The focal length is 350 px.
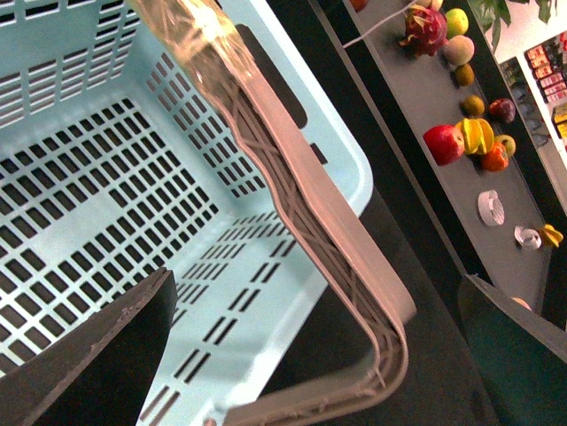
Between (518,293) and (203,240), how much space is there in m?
1.026

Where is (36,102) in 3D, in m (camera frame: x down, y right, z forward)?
(-0.104, -0.223, 0.316)

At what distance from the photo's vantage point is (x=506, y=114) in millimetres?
1154

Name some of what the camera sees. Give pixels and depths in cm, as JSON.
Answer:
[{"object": "basket", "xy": [89, 223], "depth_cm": 35.3}, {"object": "handle", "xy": [341, 257], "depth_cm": 12.7}]

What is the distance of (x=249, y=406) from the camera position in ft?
0.599

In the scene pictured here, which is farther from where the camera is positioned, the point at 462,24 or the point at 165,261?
the point at 462,24

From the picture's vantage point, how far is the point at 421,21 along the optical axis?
0.842 meters

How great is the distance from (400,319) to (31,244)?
329 millimetres

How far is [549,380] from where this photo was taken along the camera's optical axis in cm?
7.2

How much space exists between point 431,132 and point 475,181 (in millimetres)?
296

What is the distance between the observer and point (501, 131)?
1233mm

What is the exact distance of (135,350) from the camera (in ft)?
0.261

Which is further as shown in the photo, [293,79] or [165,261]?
[165,261]

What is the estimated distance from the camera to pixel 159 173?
1.344ft

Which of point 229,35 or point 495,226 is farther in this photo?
point 495,226

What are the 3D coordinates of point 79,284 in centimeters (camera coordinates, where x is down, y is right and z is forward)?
(6.4, -19.6, 33.6)

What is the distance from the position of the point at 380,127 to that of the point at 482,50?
0.813m

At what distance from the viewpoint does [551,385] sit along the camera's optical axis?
7.2 cm
